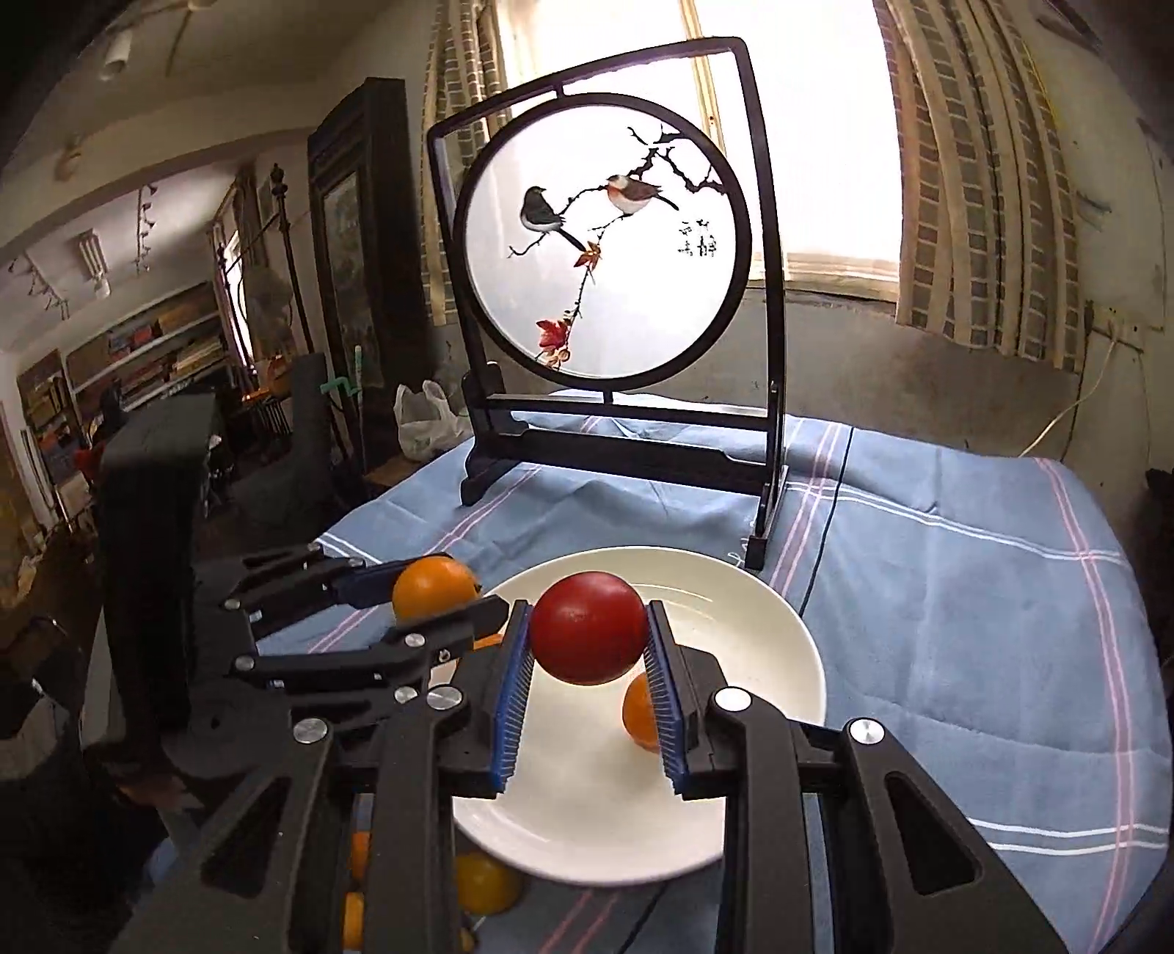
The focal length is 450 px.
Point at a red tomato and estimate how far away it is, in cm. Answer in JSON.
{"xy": [588, 624], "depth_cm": 10.9}
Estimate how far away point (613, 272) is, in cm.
37.3
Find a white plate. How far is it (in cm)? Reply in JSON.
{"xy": [588, 809], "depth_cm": 20.8}
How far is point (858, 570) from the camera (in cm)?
33.7
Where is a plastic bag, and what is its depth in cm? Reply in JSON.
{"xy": [430, 428], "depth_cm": 124.2}
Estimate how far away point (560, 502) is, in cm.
48.3
